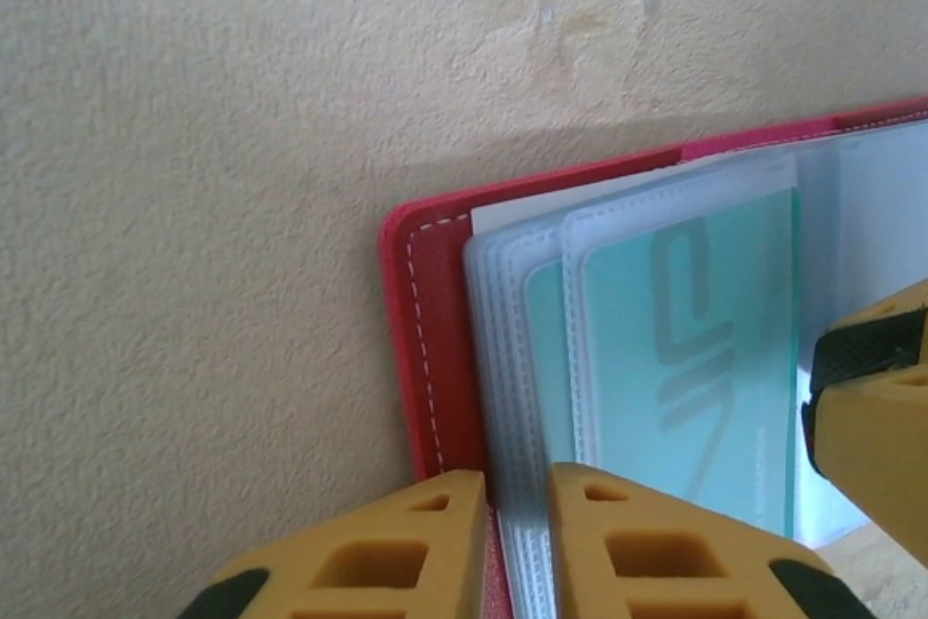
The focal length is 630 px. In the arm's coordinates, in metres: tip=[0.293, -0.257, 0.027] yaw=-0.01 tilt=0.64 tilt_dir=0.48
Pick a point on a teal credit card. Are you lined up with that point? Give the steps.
Teal credit card: at (689, 300)
Where the gripper would land if lowered vertically: (511, 493)
Error right in the picture ≈ 0.034 m
Error up in the picture ≈ 0.026 m
Picture right, in the arm's axes = (cos(yaw), sin(yaw)) = (cos(-0.01), sin(-0.01)) = (1.000, -0.010)
Picture up, in the arm's axes = (-sin(yaw), cos(yaw)) = (0.010, 1.000)
Move = error right · picture right + error up · picture up = 0.034 · (1.000, -0.010) + 0.026 · (0.010, 1.000) = (0.034, 0.026) m
Target = tip + move = (0.293, -0.257) + (0.034, 0.026) = (0.327, -0.231) m
Distance to move = √(0.034² + 0.026²) = 0.043 m
Lined up (within 0.02 m)? 0.043 ≥ 0.02, so no
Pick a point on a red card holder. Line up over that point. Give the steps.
Red card holder: at (425, 233)
Where the gripper would land if lowered vertically: (511, 493)
Error right in the picture ≈ -0.011 m
Error up in the picture ≈ 0.039 m
Picture right, in the arm's axes = (cos(yaw), sin(yaw)) = (cos(-0.01), sin(-0.01)) = (1.000, -0.010)
Picture up, in the arm's axes = (-sin(yaw), cos(yaw)) = (0.010, 1.000)
Move = error right · picture right + error up · picture up = -0.011 · (1.000, -0.010) + 0.039 · (0.010, 1.000) = (-0.011, 0.039) m
Target = tip + move = (0.293, -0.257) + (-0.011, 0.039) = (0.282, -0.218) m
Distance to move = √((-0.011)² + 0.039²) = 0.041 m
Already lined up (within 0.02 m)? 0.041 ≥ 0.02, so no
